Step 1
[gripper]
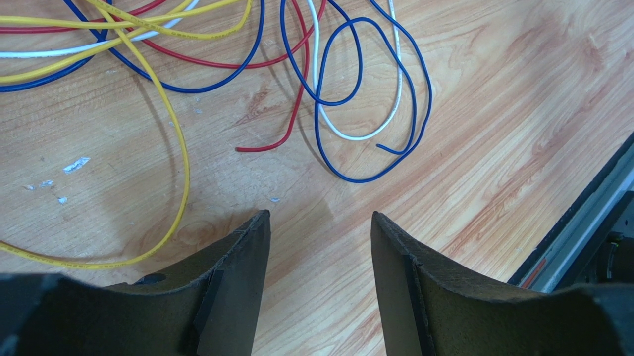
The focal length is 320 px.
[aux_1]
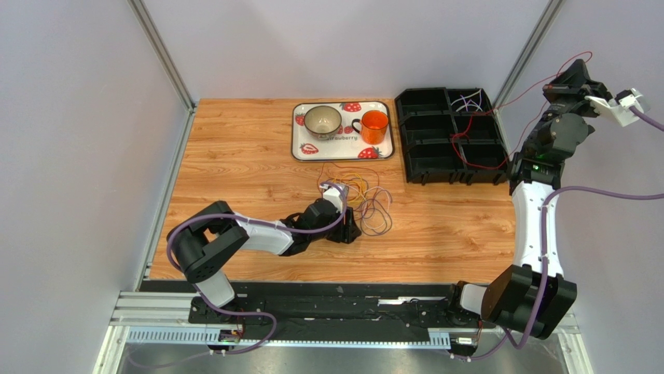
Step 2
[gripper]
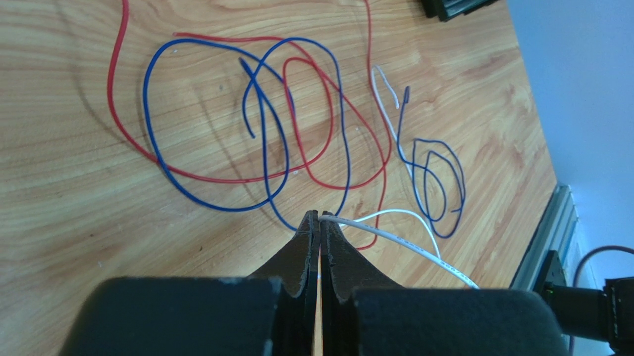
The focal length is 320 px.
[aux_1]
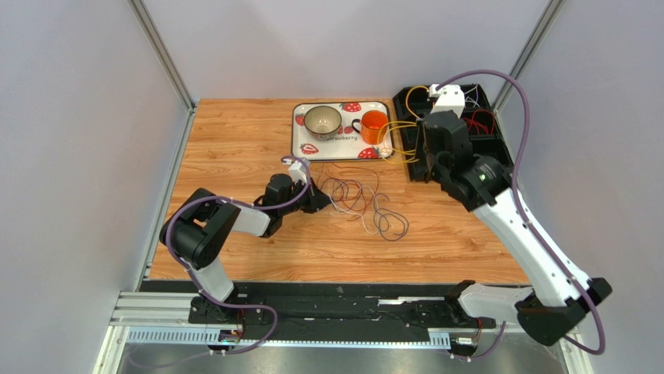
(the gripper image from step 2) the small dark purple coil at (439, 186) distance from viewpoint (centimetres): 31
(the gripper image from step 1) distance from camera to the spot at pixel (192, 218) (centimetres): 14
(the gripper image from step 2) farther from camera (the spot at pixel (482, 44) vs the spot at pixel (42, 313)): spot at pixel (482, 44)
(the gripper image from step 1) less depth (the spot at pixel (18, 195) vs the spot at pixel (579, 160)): spot at pixel (18, 195)
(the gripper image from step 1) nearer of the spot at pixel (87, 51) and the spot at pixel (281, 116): spot at pixel (87, 51)
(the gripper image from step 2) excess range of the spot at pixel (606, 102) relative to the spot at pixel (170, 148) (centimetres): 38
